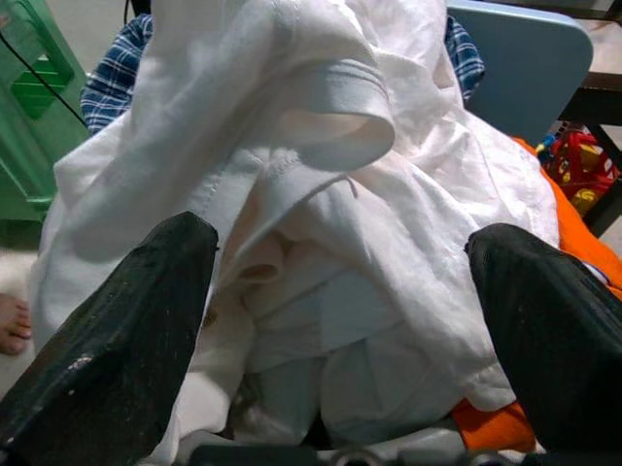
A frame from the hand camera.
is point [324, 373] closer than 9 centimeters to the camera
Answer in JSON.
=> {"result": false}
What's the 3D distance the white shirt at pixel [321, 223] to point [324, 373] (centimetres)? Answer in JSON.
=> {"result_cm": 8.6}
Looking at this photo, what's the depth of the white shirt at pixel [321, 223] (centimetres)? Answer in JSON.
=> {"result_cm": 15.0}
How much distance separates the camera from point [157, 193] (centimetres)? Answer in JSON.
=> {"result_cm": 14.3}
